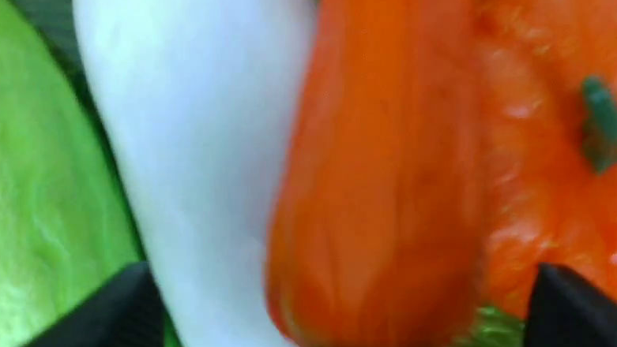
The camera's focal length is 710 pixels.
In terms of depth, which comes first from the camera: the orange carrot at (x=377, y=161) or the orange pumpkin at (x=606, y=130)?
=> the orange carrot
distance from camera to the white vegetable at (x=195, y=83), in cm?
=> approx. 13.9 cm
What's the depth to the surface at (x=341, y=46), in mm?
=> approx. 112 mm
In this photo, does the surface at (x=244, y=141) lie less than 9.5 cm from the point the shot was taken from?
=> no
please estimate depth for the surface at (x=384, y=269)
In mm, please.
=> approx. 101 mm
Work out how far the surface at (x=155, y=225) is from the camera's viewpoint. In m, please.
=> approx. 0.143 m
